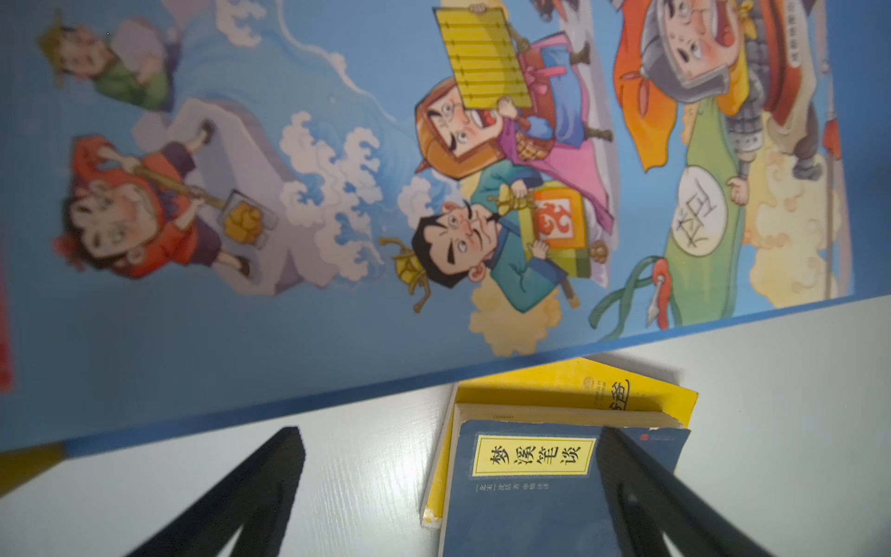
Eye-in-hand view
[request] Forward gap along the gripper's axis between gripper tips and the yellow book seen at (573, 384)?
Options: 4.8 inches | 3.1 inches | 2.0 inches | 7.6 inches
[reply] 4.8 inches
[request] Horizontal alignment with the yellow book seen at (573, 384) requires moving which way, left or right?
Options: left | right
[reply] right
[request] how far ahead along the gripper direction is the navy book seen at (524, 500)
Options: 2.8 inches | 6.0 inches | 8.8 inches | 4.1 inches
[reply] 2.8 inches
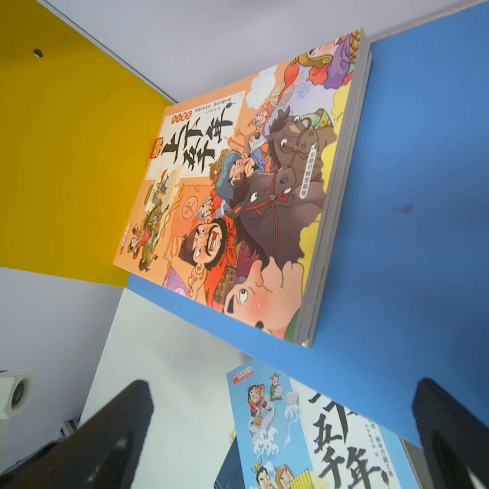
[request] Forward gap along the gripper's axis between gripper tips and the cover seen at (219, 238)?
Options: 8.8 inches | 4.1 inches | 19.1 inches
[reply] 4.1 inches
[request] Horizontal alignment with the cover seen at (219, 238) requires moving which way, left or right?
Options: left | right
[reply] left
